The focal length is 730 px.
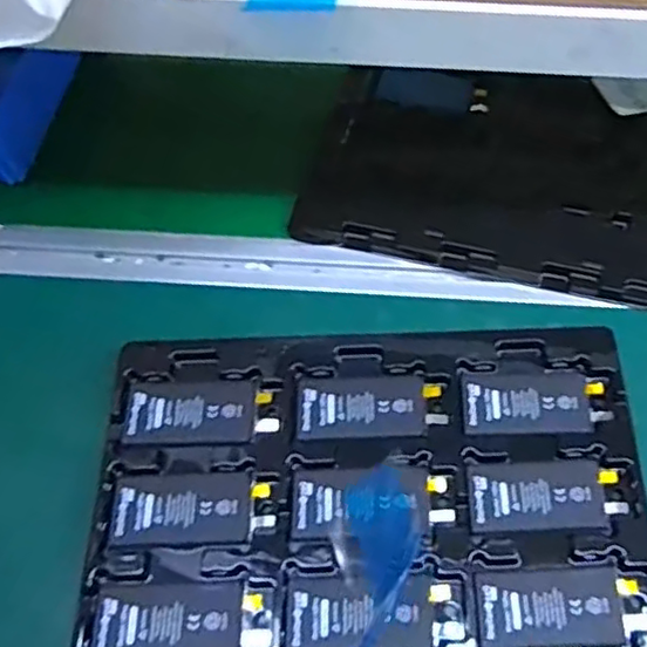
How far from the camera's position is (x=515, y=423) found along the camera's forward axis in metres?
0.46

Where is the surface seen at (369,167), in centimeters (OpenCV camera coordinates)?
(3.9, -12.4, 57.8)

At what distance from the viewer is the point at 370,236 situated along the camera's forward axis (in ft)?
1.79

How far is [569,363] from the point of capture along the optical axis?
1.564 ft

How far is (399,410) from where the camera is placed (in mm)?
474

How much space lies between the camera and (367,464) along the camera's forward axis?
46.0 cm

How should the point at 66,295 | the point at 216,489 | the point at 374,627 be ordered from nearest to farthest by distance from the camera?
1. the point at 374,627
2. the point at 216,489
3. the point at 66,295

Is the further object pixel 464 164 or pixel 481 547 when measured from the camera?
pixel 464 164

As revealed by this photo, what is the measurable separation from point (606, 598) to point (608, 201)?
29.7 cm

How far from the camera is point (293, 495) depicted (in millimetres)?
454

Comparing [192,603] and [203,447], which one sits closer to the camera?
[192,603]

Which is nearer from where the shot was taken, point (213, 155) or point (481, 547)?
point (481, 547)

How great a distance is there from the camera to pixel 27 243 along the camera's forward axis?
23.08 inches

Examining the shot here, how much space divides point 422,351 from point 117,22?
0.26 m

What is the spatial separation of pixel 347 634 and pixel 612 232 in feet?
1.11

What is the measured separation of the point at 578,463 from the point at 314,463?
16.5 centimetres

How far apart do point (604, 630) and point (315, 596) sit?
0.540 feet

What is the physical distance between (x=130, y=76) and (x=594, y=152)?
0.44 meters

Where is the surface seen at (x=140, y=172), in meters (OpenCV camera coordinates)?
(-0.178, -0.150, 0.756)

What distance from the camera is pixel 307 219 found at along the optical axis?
562 mm

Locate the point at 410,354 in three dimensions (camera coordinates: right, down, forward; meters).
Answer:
(0.061, 0.021, 0.491)

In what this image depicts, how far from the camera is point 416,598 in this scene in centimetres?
41.8

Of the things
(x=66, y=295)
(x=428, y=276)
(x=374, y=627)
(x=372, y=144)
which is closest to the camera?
(x=374, y=627)
